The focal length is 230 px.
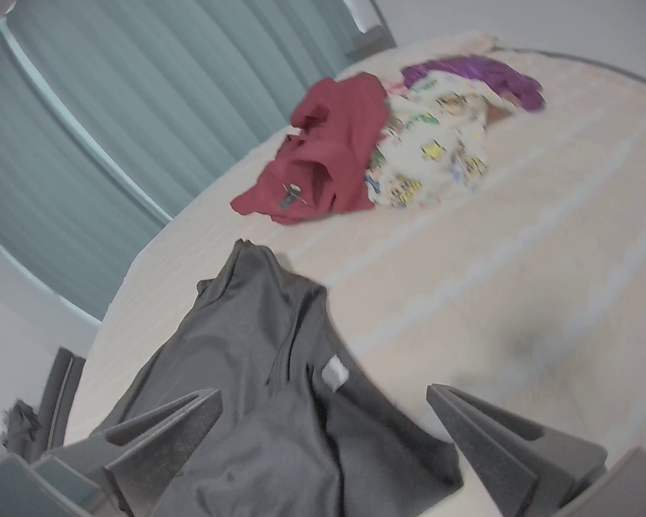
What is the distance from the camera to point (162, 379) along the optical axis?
257mm

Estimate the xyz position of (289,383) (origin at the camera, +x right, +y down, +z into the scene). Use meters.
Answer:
(-0.027, 0.103, 0.169)

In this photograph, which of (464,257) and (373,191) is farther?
(373,191)

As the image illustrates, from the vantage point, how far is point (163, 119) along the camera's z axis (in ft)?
3.669

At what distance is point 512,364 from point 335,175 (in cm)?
21.8

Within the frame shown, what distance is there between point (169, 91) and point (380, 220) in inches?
63.62

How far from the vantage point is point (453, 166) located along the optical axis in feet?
0.652

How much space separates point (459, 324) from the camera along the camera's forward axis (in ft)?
0.453

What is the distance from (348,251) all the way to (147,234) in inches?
74.08

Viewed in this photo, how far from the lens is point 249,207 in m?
0.450

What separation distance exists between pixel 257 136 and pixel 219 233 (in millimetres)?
1154

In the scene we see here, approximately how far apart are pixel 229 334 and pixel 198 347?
2.45 inches

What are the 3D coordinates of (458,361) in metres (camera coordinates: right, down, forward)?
(0.088, 0.065, 0.124)

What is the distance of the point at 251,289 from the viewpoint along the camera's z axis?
10.57 inches

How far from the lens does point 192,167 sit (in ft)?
4.407

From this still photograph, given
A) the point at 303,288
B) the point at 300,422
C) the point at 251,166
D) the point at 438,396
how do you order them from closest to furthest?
the point at 438,396 < the point at 300,422 < the point at 303,288 < the point at 251,166

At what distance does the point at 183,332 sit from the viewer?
0.950 ft

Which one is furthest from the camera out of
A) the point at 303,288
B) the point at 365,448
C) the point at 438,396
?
the point at 303,288

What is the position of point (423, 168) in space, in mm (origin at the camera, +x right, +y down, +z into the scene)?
(95, -86, 198)

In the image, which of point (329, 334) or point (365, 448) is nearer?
point (365, 448)

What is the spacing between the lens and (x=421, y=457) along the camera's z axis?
0.311 feet

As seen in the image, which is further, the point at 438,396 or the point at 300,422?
the point at 300,422

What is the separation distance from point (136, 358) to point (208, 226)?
39.0 centimetres
